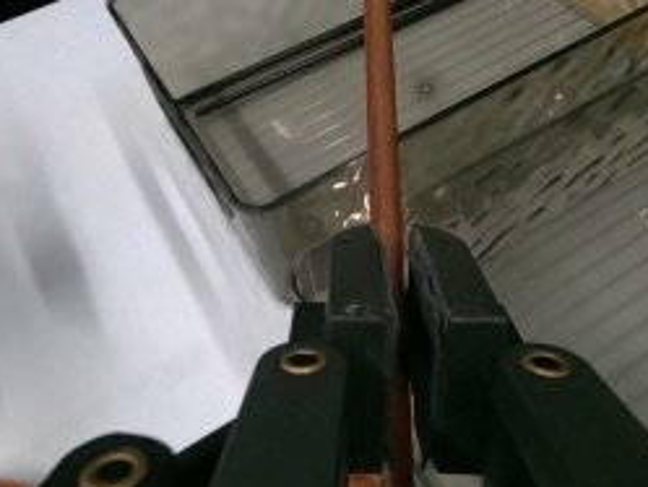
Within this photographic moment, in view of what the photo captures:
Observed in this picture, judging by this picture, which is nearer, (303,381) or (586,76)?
(303,381)

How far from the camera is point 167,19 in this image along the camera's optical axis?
0.938ft

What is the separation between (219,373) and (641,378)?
0.547ft

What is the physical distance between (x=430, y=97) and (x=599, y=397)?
263 millimetres

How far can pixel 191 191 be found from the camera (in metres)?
0.293

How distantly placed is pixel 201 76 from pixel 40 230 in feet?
0.392

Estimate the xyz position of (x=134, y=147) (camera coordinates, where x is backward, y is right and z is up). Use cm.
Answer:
(-31.5, -10.5, 5.4)

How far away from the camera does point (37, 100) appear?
346 millimetres

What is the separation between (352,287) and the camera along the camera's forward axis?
81mm

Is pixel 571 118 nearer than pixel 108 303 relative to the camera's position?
Yes

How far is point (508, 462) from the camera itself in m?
0.068

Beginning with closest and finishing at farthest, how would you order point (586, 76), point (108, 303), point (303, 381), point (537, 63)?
point (303, 381) → point (537, 63) → point (586, 76) → point (108, 303)

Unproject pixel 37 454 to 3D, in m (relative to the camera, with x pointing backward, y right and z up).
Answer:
(-0.230, -0.114, -0.084)

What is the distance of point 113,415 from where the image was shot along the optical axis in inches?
9.22

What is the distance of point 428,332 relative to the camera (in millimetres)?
81

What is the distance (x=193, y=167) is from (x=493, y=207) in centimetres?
16.0

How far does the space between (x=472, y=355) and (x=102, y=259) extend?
0.787 ft

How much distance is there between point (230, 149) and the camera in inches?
11.98

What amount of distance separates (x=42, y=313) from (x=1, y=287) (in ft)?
0.098

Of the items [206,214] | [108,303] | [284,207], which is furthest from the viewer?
[206,214]

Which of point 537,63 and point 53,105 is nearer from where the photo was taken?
point 537,63

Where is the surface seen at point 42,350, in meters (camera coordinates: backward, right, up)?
(-0.255, -0.125, -0.047)

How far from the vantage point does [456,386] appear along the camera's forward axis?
0.243ft
